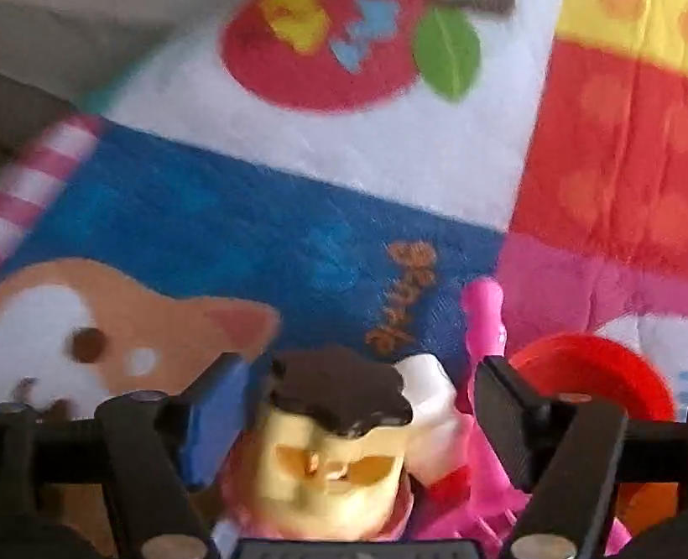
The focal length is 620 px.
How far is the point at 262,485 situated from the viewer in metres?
0.154

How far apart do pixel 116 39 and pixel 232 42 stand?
430 millimetres

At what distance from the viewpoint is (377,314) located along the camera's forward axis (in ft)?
0.758

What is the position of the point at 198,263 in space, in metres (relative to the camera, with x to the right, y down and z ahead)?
(-0.058, -0.006, 0.246)

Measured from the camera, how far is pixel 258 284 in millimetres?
240

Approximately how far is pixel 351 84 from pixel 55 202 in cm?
14.4

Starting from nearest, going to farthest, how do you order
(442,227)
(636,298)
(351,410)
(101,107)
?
(351,410), (636,298), (442,227), (101,107)

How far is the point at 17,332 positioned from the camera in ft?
0.730

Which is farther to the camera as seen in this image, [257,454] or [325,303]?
[325,303]

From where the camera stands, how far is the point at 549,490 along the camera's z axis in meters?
0.071

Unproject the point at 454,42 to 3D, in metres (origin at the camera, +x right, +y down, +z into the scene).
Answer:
(0.049, -0.104, 0.260)

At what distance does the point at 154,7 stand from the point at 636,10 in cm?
52.2

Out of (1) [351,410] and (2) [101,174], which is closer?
(1) [351,410]

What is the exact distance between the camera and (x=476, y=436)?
17.6 cm

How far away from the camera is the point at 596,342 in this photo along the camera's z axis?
0.650ft

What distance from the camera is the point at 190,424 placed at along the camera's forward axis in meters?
0.095

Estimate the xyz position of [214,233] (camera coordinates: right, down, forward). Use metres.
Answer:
(-0.053, -0.018, 0.253)

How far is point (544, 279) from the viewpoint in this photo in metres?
0.235

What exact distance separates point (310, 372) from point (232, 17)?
0.714 feet

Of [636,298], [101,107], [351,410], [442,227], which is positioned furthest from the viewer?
[101,107]

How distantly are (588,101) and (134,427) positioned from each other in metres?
0.232

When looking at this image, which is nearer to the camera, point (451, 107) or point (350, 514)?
point (350, 514)

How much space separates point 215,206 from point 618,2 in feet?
0.676
